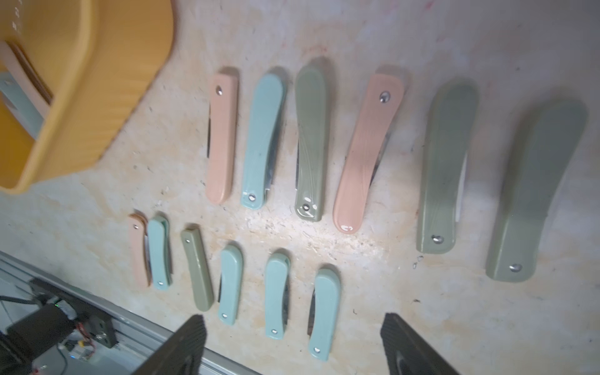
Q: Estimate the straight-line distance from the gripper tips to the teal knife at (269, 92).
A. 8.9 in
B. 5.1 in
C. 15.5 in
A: B.
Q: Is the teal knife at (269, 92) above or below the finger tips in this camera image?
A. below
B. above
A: B.
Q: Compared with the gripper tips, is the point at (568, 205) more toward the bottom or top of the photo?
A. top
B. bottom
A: A.
